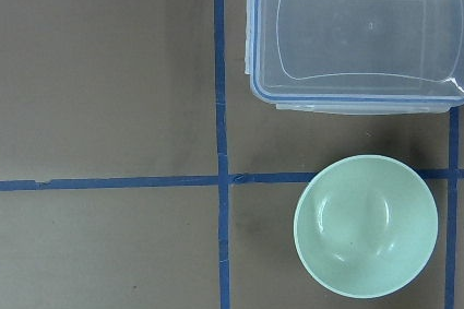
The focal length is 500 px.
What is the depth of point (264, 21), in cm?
42.8
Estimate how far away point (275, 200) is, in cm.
52.0
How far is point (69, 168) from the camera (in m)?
0.510
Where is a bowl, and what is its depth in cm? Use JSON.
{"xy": [365, 216], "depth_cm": 52.0}
